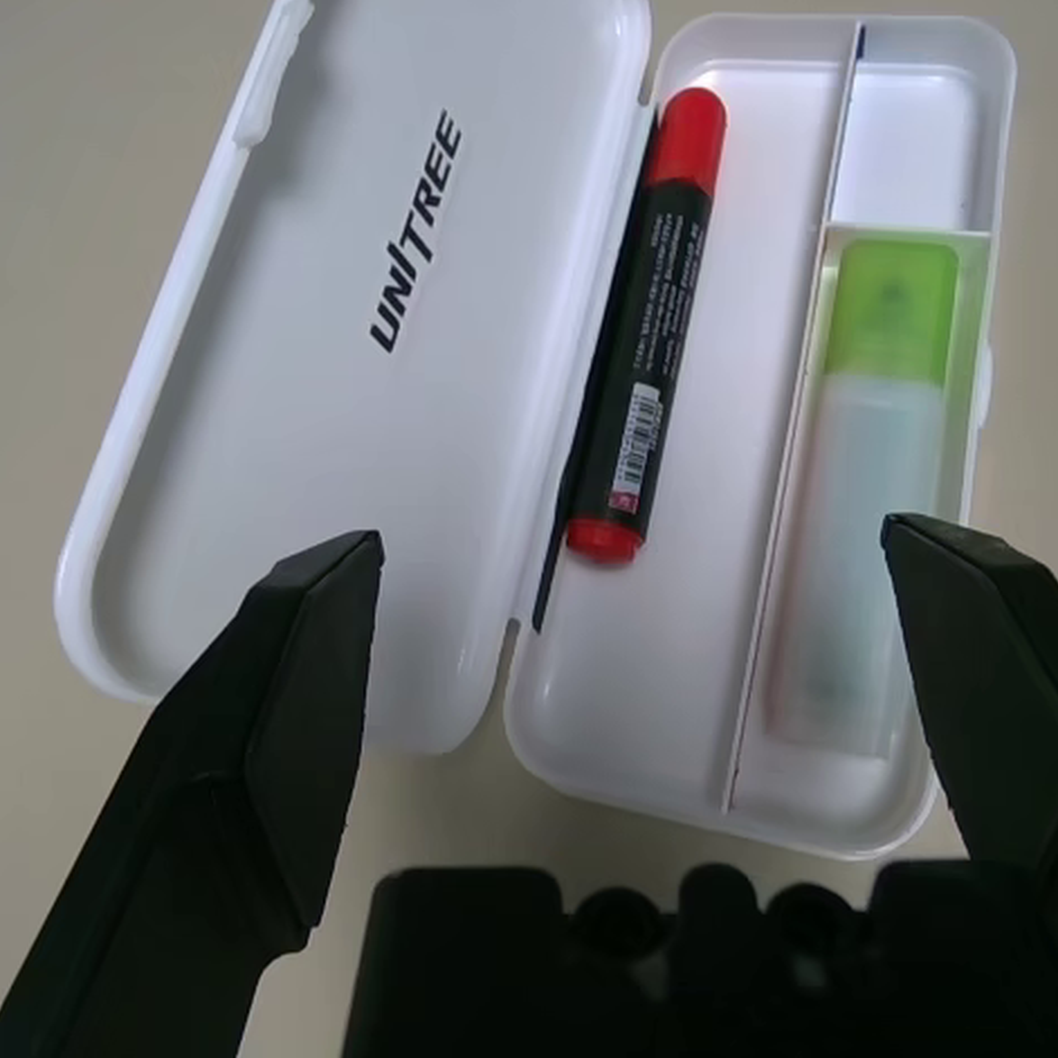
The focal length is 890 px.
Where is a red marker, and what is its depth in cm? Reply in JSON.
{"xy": [636, 331], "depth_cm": 20.1}
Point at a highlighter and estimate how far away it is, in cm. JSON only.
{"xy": [856, 495], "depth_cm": 18.7}
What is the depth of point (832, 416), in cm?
19.0
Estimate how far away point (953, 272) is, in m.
0.195
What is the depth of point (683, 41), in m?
0.231
